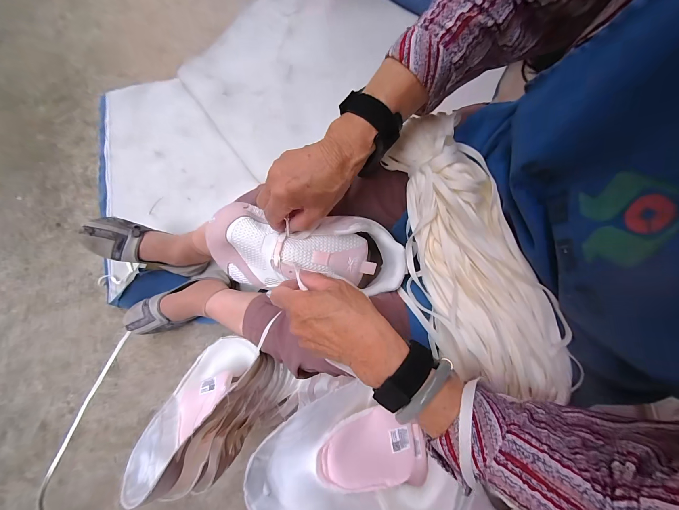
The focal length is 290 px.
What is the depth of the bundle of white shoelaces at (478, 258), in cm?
32.6
